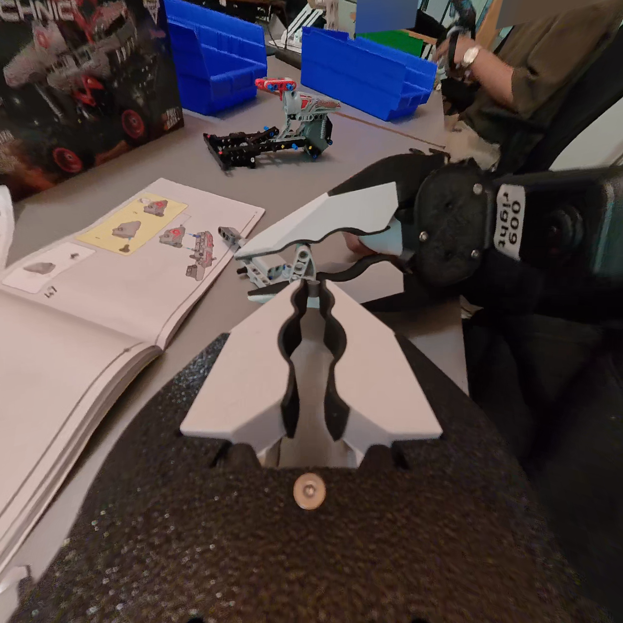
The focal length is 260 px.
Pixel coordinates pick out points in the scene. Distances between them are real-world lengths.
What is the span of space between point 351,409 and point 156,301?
181 millimetres

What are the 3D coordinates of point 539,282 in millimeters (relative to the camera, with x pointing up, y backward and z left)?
(28, -252, -220)

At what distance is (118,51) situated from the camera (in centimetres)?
27.5

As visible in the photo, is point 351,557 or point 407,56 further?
point 407,56

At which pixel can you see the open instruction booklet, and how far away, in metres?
(111,269), 0.206 metres

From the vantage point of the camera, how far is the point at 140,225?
248mm

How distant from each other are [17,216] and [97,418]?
22.2cm

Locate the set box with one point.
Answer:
(84, 84)

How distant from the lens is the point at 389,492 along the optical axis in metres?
0.050

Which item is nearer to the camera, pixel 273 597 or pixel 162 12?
pixel 273 597

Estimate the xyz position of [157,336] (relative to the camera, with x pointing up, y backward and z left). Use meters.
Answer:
(-0.017, -0.178, 0.105)

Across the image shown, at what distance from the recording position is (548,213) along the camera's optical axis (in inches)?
4.61

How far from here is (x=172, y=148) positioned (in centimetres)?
35.3

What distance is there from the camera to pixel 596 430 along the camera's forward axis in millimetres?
165

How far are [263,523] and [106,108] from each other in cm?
40.9

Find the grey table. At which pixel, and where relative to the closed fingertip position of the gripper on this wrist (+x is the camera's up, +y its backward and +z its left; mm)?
(161,161), offset (173, -174, 187)

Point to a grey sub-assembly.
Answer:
(286, 266)

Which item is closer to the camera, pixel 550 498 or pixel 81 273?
pixel 550 498

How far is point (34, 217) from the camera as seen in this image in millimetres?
231

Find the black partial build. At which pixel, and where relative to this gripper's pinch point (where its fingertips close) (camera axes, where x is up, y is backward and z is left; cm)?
(266, 141), offset (22.0, -20.8, 6.2)

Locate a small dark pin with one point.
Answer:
(313, 293)

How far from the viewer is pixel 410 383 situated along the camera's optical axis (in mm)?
77

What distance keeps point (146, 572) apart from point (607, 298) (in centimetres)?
35.3
